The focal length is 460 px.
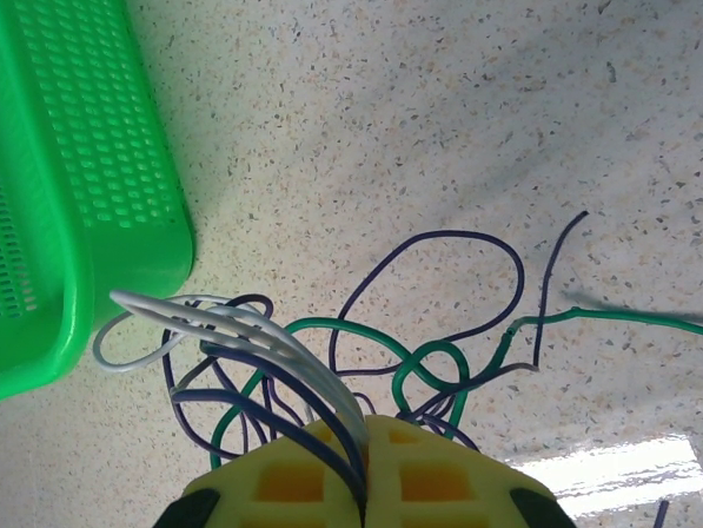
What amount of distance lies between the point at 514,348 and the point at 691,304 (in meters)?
0.067

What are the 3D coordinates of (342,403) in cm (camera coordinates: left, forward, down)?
(0.2, 8.0, 2.4)

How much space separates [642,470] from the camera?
0.177m

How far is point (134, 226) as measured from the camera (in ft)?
0.822

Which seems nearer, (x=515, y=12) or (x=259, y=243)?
(x=515, y=12)

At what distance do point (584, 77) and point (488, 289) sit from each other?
0.092 meters

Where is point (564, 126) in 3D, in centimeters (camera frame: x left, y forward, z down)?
(-8.3, 17.9, -5.4)

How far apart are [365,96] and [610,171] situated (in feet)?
0.375

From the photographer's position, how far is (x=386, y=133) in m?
0.219

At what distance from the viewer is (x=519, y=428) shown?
0.659 ft

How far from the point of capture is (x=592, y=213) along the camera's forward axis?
6.97 inches

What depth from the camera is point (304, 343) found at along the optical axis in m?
0.260

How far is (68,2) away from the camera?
260 mm

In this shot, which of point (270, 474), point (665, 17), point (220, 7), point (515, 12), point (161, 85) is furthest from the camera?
point (161, 85)

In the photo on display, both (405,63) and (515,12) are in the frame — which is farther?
(405,63)

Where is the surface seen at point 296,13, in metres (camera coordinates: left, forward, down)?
(0.029, 0.239, -0.130)

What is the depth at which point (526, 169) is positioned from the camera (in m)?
0.188

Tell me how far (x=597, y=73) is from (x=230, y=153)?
195 mm

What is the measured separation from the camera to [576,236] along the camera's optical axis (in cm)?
18.1

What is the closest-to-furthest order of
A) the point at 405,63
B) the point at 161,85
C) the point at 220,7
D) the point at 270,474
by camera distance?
the point at 270,474 → the point at 405,63 → the point at 220,7 → the point at 161,85

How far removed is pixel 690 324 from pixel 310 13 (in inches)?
8.59

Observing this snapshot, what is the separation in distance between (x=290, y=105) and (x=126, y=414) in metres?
0.278
